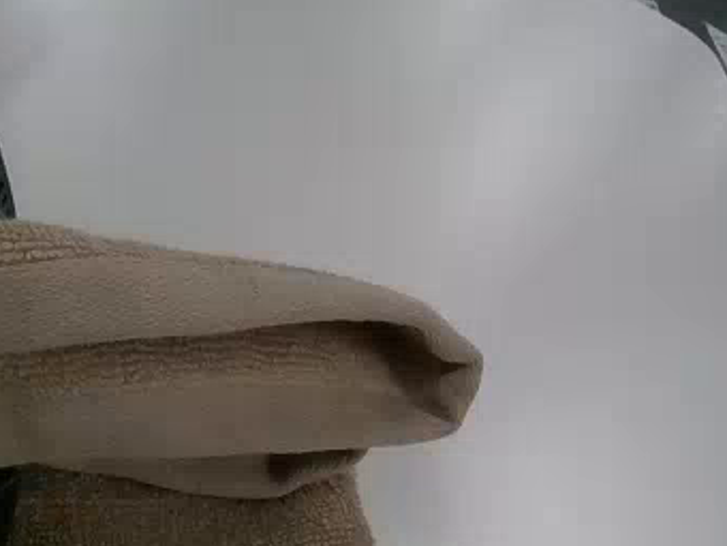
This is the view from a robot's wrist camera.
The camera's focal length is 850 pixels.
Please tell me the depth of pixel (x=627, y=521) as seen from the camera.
0.332 meters
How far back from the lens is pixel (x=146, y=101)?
0.376 meters
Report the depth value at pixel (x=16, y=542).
0.202 meters
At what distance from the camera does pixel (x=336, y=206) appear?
0.390 meters
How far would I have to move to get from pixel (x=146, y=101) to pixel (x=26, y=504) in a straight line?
0.214 meters
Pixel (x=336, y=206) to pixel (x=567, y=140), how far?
0.221 meters
